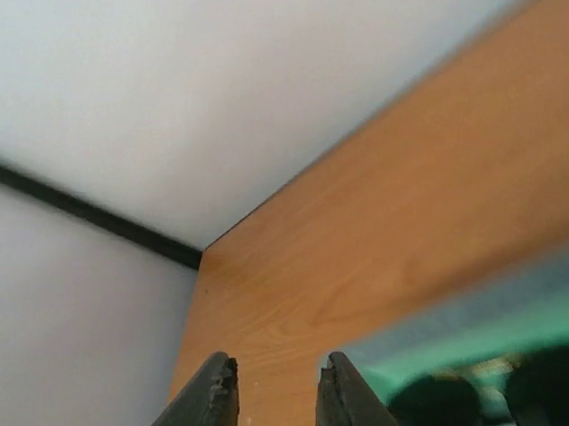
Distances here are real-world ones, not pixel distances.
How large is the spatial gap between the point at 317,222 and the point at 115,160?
32.7 cm

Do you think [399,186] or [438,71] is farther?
[438,71]

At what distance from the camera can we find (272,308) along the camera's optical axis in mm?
459

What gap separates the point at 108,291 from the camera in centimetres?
70.0

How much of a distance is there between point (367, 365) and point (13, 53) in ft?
1.687

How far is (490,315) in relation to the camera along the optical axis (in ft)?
0.573

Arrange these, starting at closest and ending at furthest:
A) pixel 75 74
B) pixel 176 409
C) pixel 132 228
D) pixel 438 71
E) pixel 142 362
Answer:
pixel 176 409, pixel 438 71, pixel 75 74, pixel 142 362, pixel 132 228

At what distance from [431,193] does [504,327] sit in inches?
7.40

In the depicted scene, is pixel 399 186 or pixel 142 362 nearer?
pixel 399 186

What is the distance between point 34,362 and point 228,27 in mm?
510

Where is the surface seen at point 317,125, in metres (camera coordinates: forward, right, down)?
(0.526, 0.038, -0.102)

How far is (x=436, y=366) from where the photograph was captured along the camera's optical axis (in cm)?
23.2

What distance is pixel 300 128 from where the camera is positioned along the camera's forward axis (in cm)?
53.4

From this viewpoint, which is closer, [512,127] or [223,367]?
[223,367]

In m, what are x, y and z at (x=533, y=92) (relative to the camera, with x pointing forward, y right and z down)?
(0.317, 0.175, -0.085)

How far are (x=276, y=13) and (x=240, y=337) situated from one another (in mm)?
333

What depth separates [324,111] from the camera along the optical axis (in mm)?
509

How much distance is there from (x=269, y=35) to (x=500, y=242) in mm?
291

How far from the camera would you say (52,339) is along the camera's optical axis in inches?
24.46

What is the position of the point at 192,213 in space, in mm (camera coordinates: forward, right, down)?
(704, -146, 0)

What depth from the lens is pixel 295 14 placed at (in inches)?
16.48

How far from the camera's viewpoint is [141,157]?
61.0 cm

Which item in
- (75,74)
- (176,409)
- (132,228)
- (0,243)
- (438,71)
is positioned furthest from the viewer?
(132,228)
